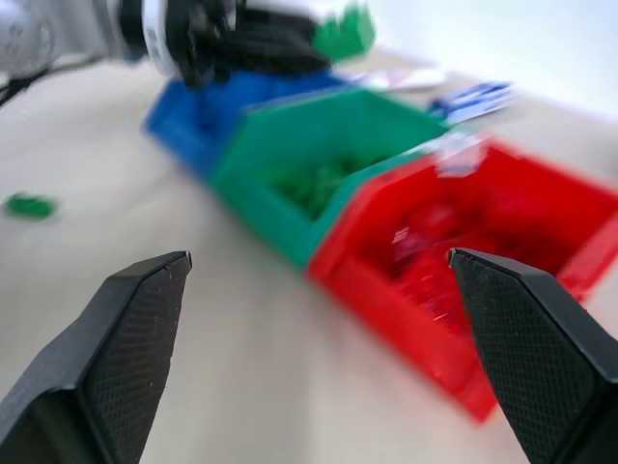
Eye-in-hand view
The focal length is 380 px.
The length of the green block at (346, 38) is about 3.8 cm.
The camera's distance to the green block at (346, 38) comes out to 23.0 cm.
